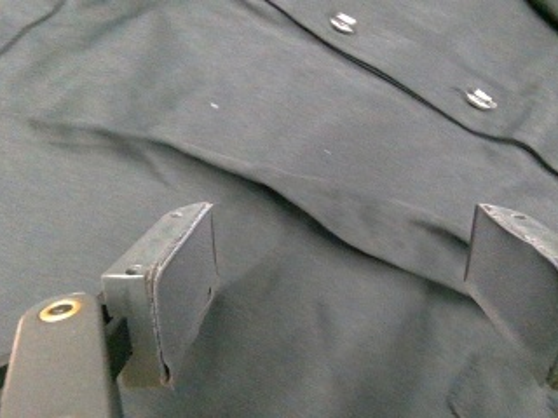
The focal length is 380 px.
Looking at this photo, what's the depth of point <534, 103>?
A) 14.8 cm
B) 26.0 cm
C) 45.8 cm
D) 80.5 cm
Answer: A) 14.8 cm
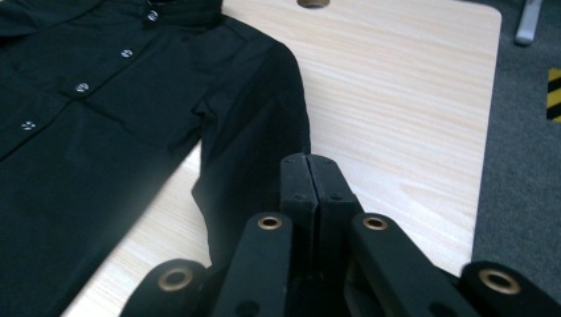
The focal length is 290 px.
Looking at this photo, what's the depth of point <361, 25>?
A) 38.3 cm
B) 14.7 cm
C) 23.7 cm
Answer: A) 38.3 cm
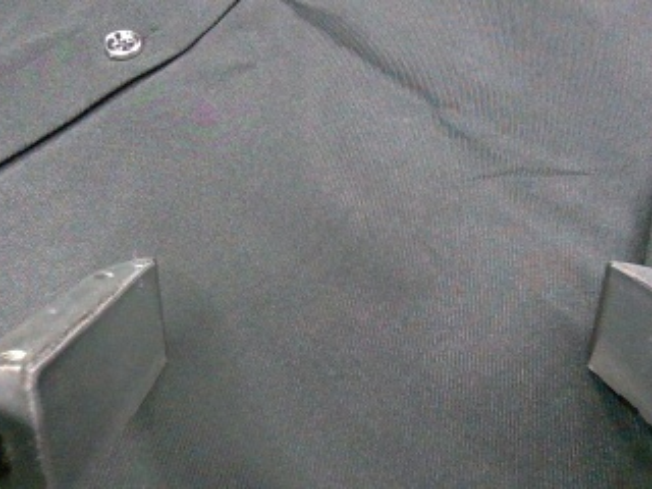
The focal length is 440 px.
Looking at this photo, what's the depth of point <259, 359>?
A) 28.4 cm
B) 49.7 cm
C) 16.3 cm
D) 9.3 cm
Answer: D) 9.3 cm
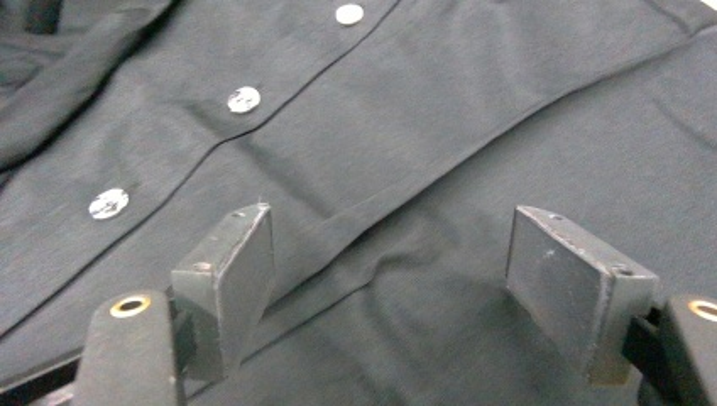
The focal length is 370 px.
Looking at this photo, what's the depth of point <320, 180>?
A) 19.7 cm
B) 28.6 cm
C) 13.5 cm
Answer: C) 13.5 cm
